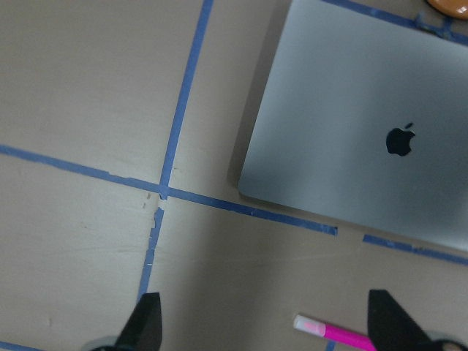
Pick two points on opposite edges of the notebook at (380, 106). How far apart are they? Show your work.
Physical size ≈ 22.4 cm
Edges: (351, 221), (403, 18)
Size in the image = √((403 − 351)² + (221 − 18)²) = 210 px
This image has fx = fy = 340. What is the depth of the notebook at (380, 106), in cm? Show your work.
Depth = focal length × physical size ÷ size in the image = 340 × 22.4 ÷ 210 = 36.3 cm
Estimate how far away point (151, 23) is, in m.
0.352
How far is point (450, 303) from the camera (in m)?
0.412
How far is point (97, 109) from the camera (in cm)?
36.7
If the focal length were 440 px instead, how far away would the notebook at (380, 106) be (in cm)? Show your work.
Depth = focal length × physical size ÷ size in the image = 440 × 22.4 ÷ 210 = 46.9 cm
